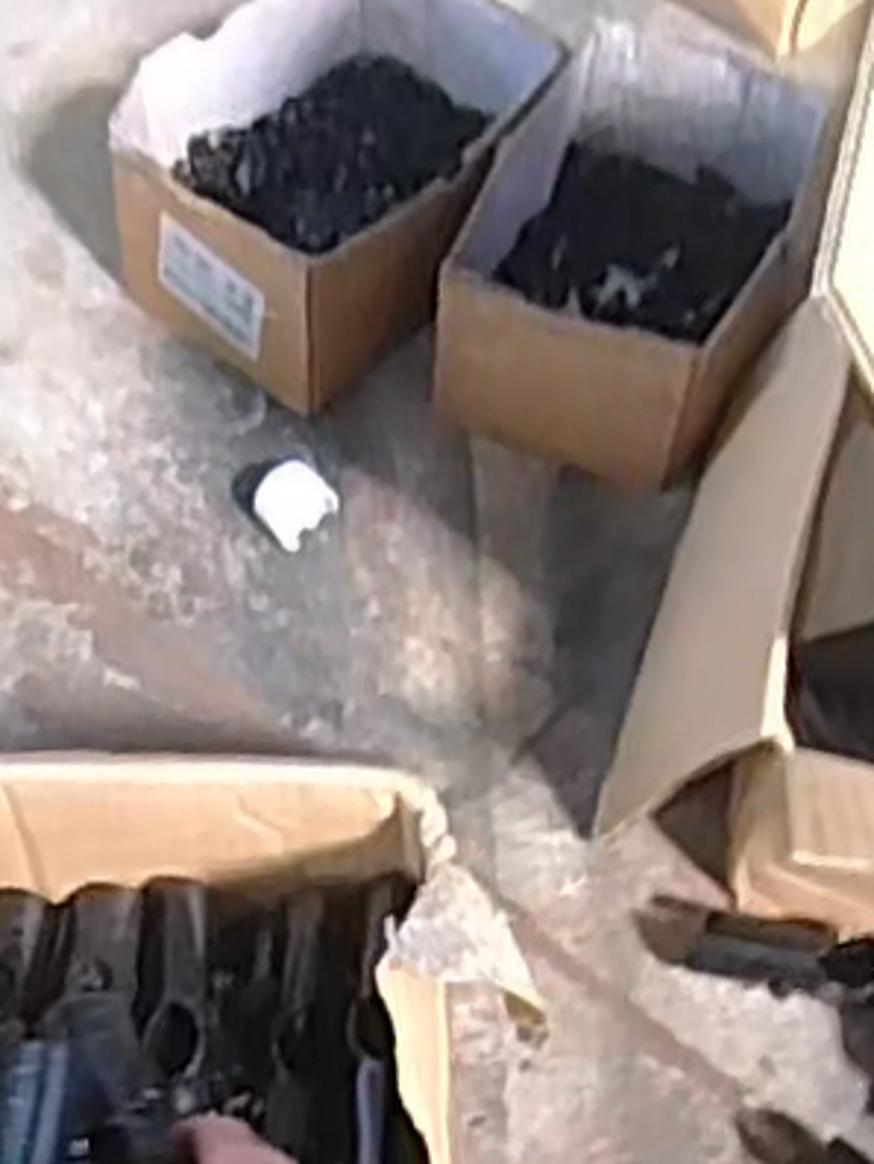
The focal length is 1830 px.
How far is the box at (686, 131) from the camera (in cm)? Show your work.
Opposite edges: (713, 42), (546, 464)
Actual span ≈ 22.7 cm
Span in pixels = √((713 - 546)² + (464 - 42)²) = 454 px
Depth = focal length · actual span / span in pixels = 1830 · 22.7 / 454 = 91.5 cm
